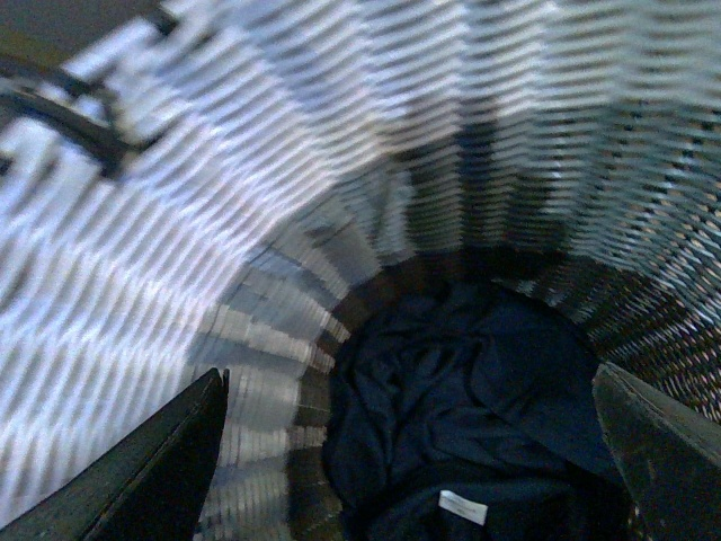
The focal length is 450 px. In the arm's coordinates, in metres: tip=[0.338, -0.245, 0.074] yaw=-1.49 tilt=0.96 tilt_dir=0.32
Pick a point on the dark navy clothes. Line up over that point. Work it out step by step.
Dark navy clothes: at (473, 418)
Spot straight below the gripper: (484, 439)
Gap right in the image ≈ -0.007 m
Gap up in the image ≈ 0.016 m
Image right, in the arm's axes = (cos(yaw), sin(yaw)) = (cos(-1.49), sin(-1.49)) = (0.081, -0.997)
Image up, in the arm's axes = (-sin(yaw), cos(yaw)) = (0.997, 0.081)
Move = gap right × image right + gap up × image up = -0.007 × (0.081, -0.997) + 0.016 × (0.997, 0.081) = (0.015, 0.008) m
New position = tip + move = (0.338, -0.245) + (0.015, 0.008) = (0.353, -0.237) m
Length of the move = √(0.015² + 0.008²) = 0.017 m
Lined up already (within 0.02 m)? 0.017 < 0.02, so yes
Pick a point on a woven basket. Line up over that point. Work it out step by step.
Woven basket: at (204, 225)
Spot straight below the gripper: (484, 439)
Gap right in the image ≈ -0.106 m
Gap up in the image ≈ 0.085 m
Image right, in the arm's axes = (cos(yaw), sin(yaw)) = (cos(-1.49), sin(-1.49)) = (0.081, -0.997)
Image up, in the arm's axes = (-sin(yaw), cos(yaw)) = (0.997, 0.081)
Move = gap right × image right + gap up × image up = -0.106 × (0.081, -0.997) + 0.085 × (0.997, 0.081) = (0.076, 0.113) m
New position = tip + move = (0.338, -0.245) + (0.076, 0.113) = (0.414, -0.132) m
Length of the move = √(0.076² + 0.113²) = 0.136 m
Lined up already (within 0.02 m)? 0.136 ≥ 0.02, so no
